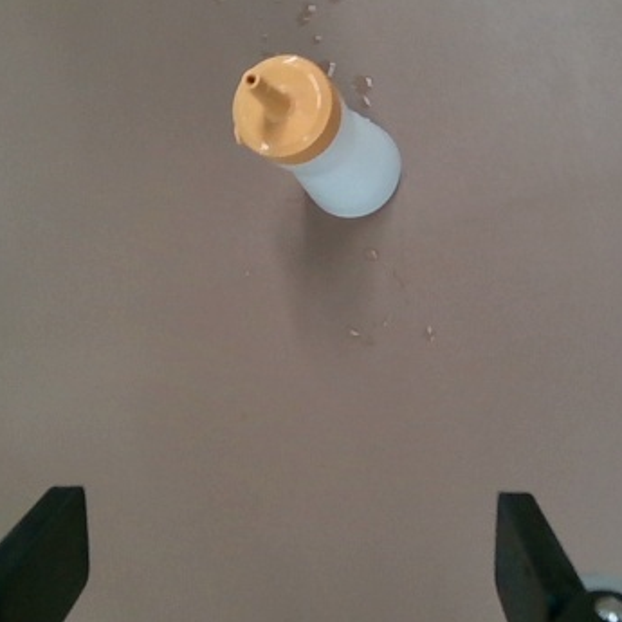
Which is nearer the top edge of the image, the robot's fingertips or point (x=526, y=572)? the robot's fingertips
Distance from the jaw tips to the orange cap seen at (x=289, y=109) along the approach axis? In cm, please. 19
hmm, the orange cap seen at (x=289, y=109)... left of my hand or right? left
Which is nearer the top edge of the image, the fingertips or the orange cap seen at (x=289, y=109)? the orange cap seen at (x=289, y=109)
